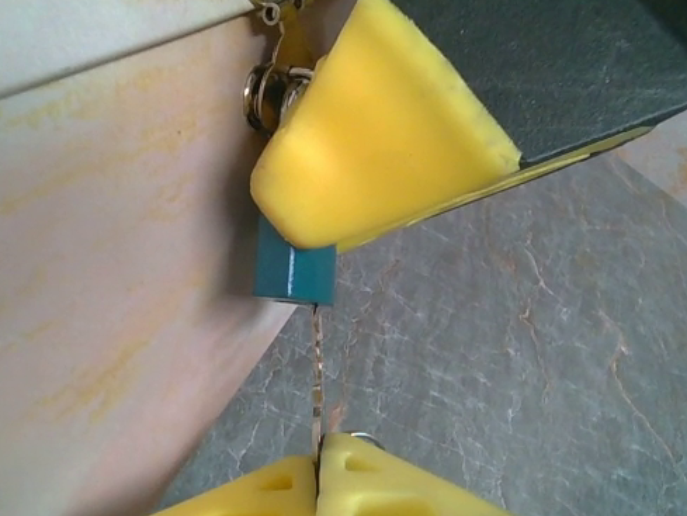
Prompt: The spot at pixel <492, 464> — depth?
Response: 255 mm

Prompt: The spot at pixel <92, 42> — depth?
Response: 59 mm

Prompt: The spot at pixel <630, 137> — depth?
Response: 95 mm

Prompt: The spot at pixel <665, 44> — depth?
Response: 85 mm

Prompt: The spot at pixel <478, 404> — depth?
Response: 276 mm

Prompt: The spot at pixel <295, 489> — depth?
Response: 75 mm

